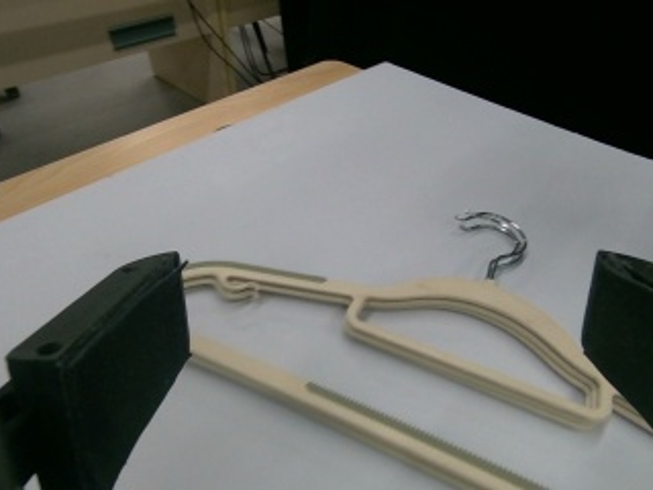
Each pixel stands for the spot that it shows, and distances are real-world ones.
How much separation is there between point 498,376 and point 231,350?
0.527ft

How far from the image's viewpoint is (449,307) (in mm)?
298

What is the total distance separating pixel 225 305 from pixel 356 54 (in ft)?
4.182

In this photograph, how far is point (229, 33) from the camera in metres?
1.581

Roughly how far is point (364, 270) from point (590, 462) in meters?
0.177

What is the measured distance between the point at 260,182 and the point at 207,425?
225mm

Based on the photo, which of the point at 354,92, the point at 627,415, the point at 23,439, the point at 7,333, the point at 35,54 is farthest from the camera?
the point at 35,54

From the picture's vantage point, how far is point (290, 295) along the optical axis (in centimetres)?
30.8

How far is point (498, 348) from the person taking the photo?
276 millimetres

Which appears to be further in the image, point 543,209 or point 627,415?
point 543,209

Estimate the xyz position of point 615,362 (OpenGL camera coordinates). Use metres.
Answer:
(0.053, -0.021, -0.079)

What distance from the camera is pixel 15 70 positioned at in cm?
120.6

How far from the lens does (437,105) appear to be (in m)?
0.520

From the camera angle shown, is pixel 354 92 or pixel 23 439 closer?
pixel 23 439

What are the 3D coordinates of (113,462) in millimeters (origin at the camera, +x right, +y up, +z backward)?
(-33, -34, -69)

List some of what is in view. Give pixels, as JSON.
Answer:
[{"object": "hanger", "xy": [437, 337]}]

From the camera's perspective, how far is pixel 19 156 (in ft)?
5.002

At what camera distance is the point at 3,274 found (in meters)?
0.320
